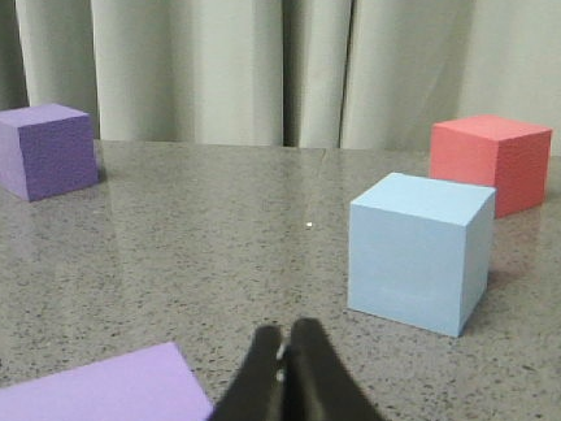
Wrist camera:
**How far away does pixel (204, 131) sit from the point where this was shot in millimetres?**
That's 686 mm.

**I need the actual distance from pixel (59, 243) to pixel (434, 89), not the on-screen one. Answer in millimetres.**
Roughly 391 mm.

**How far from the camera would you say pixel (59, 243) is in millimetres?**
Approximately 427 mm.

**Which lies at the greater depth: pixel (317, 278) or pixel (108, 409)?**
Pixel (317, 278) is further.

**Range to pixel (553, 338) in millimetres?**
Its depth is about 318 mm.

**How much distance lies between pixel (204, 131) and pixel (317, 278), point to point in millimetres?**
Roughly 348 mm.

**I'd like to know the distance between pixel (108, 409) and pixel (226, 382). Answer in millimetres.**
roughly 115 mm

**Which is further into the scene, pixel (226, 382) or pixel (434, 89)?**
Pixel (434, 89) is farther.

